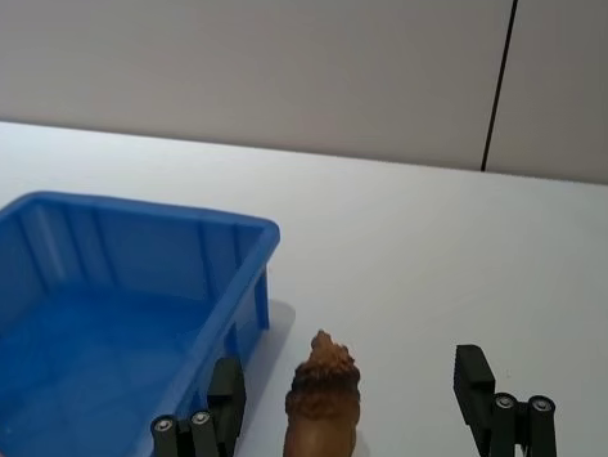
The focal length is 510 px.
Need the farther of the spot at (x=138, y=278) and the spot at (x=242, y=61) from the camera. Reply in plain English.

For the spot at (x=138, y=278) versus the spot at (x=242, y=61), the deeper object is the spot at (x=242, y=61).

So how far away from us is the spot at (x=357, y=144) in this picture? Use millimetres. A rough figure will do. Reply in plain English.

Seen from the camera, the spot at (x=357, y=144) lies at a depth of 560 mm.

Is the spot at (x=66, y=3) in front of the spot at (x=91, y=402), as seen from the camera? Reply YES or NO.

NO

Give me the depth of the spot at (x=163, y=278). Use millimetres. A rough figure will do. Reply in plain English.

By my estimate, the spot at (x=163, y=278) is 354 mm from the camera.

